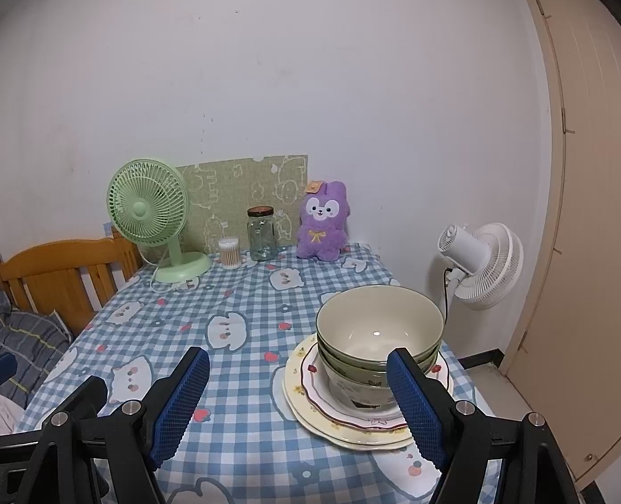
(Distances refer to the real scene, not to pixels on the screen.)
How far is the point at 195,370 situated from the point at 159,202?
0.547m

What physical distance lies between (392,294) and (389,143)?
622mm

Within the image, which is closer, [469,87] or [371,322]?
[371,322]

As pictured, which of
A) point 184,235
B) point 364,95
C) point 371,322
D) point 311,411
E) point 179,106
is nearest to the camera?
point 311,411

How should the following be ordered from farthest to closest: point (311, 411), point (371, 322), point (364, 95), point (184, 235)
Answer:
point (184, 235) > point (364, 95) > point (371, 322) > point (311, 411)

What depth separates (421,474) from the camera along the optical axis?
198 millimetres

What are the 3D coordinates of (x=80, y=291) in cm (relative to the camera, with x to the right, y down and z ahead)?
(-87.5, 12.5, 76.7)

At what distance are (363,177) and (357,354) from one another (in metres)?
0.635

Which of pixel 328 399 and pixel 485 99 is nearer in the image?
pixel 328 399

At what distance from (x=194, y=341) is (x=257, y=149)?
1.802 feet

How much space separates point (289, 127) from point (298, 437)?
0.735 meters

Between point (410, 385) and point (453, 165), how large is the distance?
3.033ft

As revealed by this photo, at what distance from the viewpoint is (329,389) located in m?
0.295

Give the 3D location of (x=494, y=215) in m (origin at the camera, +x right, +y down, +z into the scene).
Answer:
(0.723, -0.160, 0.896)

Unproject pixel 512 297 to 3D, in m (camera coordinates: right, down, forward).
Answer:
(0.983, 0.188, 1.050)

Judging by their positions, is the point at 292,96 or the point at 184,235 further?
the point at 184,235

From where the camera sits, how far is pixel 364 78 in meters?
0.693

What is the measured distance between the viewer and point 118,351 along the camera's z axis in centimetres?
37.9

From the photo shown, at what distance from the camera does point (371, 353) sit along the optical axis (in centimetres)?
27.3

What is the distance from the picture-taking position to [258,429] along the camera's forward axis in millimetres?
269

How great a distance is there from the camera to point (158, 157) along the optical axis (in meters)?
0.694

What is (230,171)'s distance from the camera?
2.451 feet

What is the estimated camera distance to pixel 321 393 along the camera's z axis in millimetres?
272
